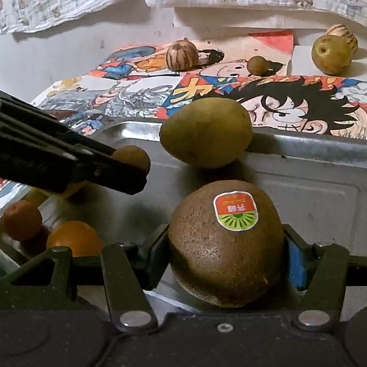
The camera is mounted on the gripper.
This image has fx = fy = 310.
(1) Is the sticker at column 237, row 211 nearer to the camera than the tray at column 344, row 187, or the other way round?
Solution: the sticker
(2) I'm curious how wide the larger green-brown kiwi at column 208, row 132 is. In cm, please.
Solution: My estimate is 7 cm.
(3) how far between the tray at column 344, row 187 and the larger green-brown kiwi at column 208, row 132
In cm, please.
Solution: About 10 cm apart.
